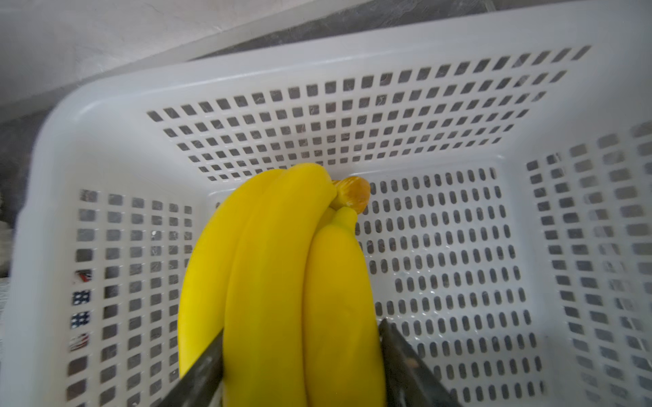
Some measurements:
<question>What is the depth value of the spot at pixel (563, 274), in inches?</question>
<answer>Approx. 7.1 inches</answer>
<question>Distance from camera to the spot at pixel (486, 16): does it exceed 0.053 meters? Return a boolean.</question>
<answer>True</answer>
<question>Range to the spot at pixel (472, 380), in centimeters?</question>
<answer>Approx. 18.3 centimeters</answer>
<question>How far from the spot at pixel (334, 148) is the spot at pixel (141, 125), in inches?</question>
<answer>Approx. 4.9 inches</answer>
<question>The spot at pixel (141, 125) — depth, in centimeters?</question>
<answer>Approx. 12.9 centimeters</answer>
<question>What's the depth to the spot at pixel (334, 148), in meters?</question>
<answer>Approx. 0.179 meters</answer>
